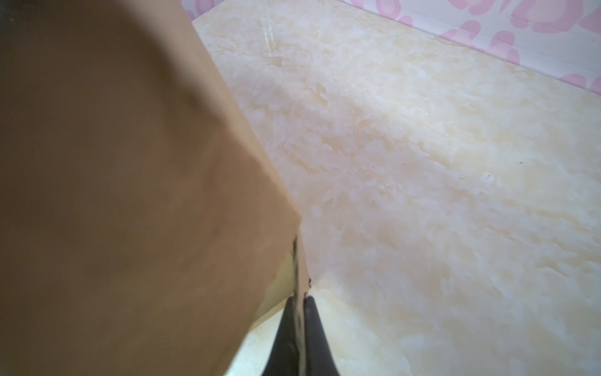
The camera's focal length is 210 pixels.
Farther one, the spot at (483, 261) or the spot at (467, 64)? spot at (467, 64)
what depth is the spot at (385, 65) at
In inches, please. Leave out the unit. 14.5
Which one is less deep in the scene, the spot at (385, 311) or the spot at (436, 185)? spot at (385, 311)
What's the distance to the spot at (439, 242) from the camera position (inches)? Leave out the unit. 9.3
Would the spot at (344, 111) be more than 20 inches from the camera in this shot? no
